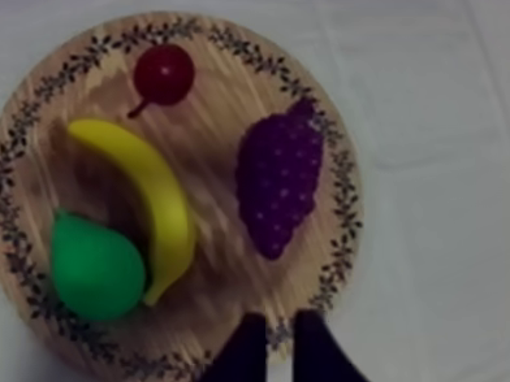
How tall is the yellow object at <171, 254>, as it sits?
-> 32 millimeters
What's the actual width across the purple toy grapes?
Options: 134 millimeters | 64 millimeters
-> 64 millimeters
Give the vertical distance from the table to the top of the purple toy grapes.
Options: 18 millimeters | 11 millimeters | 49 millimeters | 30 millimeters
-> 49 millimeters
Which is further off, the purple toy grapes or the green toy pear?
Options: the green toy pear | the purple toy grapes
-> the purple toy grapes
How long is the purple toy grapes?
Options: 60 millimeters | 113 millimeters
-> 113 millimeters
